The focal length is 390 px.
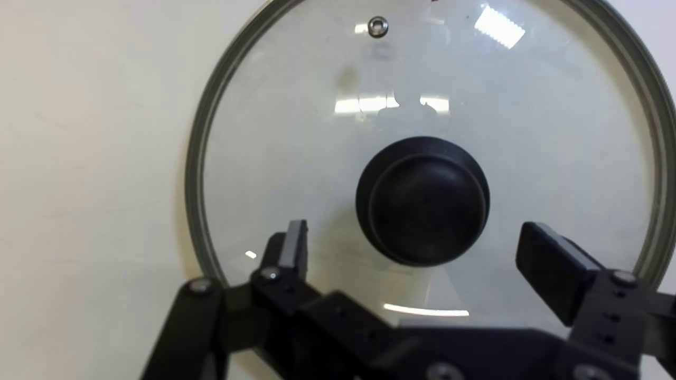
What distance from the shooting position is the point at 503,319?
21.8cm

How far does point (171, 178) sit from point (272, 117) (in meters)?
0.071

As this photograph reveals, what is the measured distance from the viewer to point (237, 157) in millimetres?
223

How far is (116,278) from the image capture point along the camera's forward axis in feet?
0.790

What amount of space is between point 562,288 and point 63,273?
27.3 cm

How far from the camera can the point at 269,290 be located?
0.108 m

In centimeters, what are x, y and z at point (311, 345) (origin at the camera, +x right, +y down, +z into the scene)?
(-0.7, 3.7, 9.4)

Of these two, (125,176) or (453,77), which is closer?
(453,77)

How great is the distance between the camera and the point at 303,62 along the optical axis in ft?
0.696

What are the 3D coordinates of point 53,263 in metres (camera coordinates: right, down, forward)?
(-0.179, 0.045, 0.243)

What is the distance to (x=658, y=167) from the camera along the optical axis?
199 mm

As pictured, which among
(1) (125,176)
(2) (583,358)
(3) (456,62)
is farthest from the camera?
(1) (125,176)

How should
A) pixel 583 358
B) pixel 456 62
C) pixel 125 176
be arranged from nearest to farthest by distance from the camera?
pixel 583 358 < pixel 456 62 < pixel 125 176

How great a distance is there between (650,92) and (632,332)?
6.36 inches

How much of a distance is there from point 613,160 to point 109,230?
0.948 ft

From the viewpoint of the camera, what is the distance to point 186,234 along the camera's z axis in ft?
0.766

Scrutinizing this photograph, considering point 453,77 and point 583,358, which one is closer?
point 583,358

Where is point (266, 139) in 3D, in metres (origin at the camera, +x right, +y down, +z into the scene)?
(-0.041, -0.030, 0.220)

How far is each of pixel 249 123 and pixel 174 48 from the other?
0.199 feet

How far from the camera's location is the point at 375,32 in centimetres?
20.6

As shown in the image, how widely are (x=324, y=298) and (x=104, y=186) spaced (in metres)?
0.198

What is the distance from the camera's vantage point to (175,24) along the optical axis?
219mm

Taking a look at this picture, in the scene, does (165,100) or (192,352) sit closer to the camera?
(192,352)
